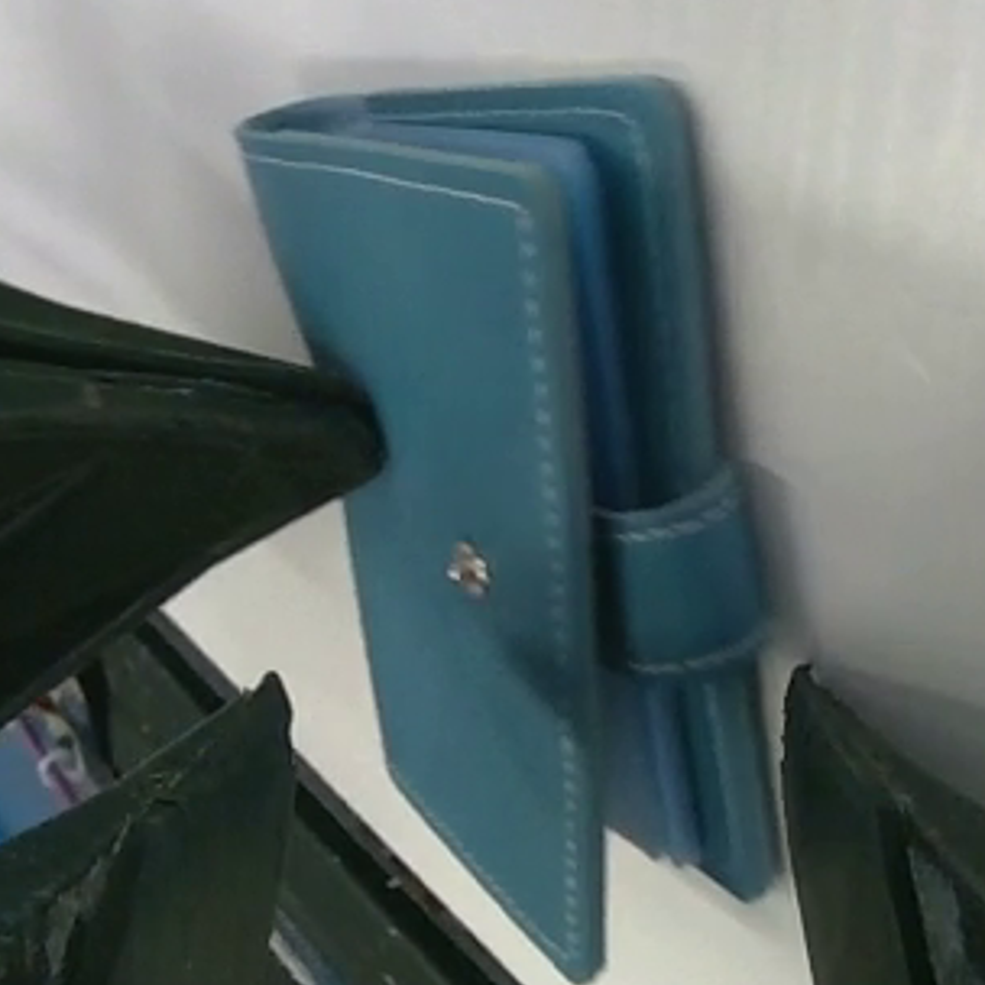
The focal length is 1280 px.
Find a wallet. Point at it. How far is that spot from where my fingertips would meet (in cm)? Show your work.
Where the fingertips would meet: at (536, 716), depth ≈ 14.9 cm
Wallet: at (484, 247), depth ≈ 13.3 cm
Forward = object depth − fingertip depth = 13.3 − 14.9 = -1.6 cm
Right of the fingertips ≈ -0.5 cm
Down from the fingertips ≈ -5.1 cm
Total distance = √(forward² + right² + down²) = √((-1.6)² + (-0.5)² + (-5.1)²) = 5.4 cm
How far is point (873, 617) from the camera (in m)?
0.136
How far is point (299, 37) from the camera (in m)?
0.178
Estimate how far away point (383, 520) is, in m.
0.186
